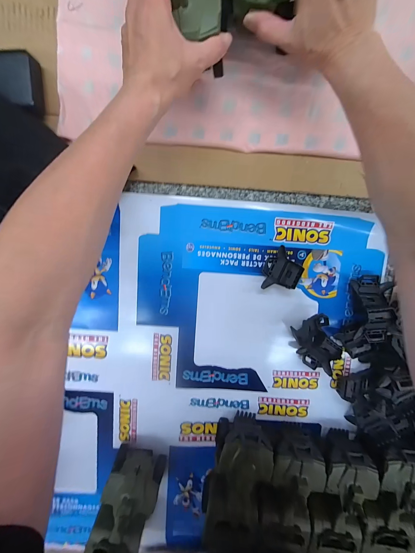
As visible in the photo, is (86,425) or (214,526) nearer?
(214,526)

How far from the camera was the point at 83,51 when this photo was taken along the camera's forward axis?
322mm

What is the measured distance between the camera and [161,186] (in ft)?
1.141

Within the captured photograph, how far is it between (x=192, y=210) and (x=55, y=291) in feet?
0.768

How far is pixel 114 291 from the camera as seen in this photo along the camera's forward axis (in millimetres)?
368

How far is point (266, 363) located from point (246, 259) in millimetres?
176

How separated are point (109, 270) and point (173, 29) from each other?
0.956 feet

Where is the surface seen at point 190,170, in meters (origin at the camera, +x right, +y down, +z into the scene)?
(-0.024, -0.155, 0.337)

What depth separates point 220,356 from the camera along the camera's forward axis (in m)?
0.384

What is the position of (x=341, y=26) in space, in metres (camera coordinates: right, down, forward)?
(0.129, -0.241, 0.223)

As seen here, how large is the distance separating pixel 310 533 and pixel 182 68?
617mm

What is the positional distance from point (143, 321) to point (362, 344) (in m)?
0.349

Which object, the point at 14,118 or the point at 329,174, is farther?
the point at 329,174

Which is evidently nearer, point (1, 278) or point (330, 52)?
point (1, 278)

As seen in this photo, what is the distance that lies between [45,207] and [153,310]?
0.239 metres

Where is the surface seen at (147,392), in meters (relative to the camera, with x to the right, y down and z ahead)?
(-0.099, 0.193, 0.385)

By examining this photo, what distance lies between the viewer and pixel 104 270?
36.3 cm

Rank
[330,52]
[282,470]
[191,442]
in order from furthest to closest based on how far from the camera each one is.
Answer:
1. [191,442]
2. [282,470]
3. [330,52]

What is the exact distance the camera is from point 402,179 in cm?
18.8

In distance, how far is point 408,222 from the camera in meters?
0.188

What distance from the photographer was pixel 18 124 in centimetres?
26.1

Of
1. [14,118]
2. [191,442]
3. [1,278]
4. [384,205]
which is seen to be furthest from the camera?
[191,442]

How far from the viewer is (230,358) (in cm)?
38.4
